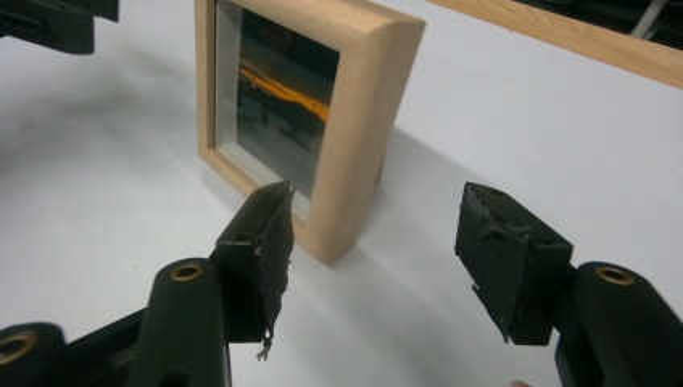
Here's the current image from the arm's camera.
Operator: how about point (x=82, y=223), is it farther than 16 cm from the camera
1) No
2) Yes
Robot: 2)
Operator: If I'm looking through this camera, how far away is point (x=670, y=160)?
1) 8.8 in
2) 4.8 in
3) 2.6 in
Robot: 1)
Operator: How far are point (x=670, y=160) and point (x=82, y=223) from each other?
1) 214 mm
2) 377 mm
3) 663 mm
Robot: 2)
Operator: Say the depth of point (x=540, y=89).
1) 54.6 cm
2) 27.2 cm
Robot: 2)
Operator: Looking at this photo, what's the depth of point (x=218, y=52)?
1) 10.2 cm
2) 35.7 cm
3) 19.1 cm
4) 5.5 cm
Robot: 3)
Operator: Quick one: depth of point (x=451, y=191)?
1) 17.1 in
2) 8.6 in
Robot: 2)
